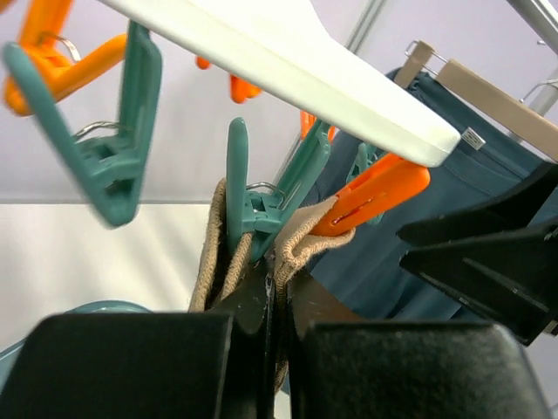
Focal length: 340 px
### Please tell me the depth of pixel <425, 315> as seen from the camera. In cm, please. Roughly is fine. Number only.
48

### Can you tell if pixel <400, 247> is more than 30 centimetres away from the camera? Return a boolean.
True

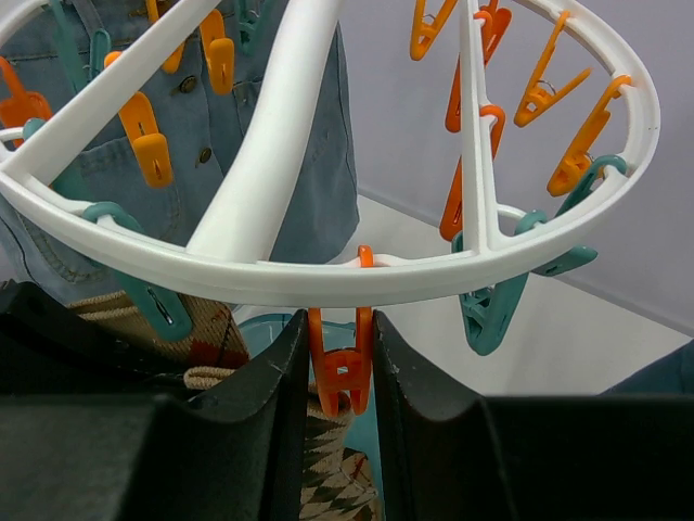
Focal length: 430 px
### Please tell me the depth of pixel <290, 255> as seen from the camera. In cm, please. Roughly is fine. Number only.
59

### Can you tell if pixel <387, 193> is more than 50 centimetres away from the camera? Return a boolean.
True

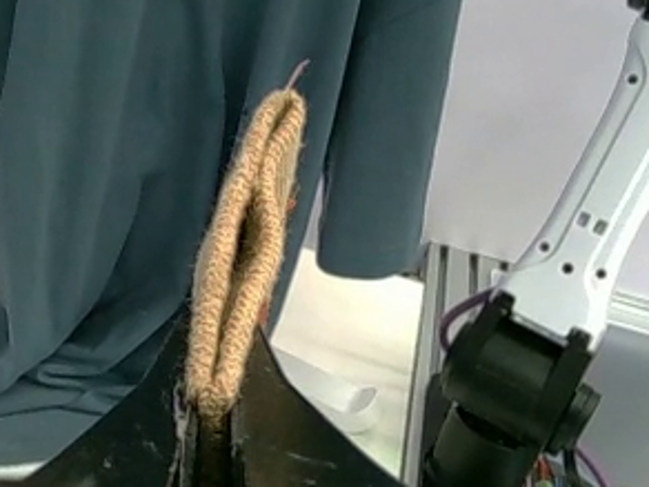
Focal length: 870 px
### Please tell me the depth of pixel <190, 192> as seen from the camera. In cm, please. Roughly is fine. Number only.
55

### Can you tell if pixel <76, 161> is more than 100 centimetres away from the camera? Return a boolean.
False

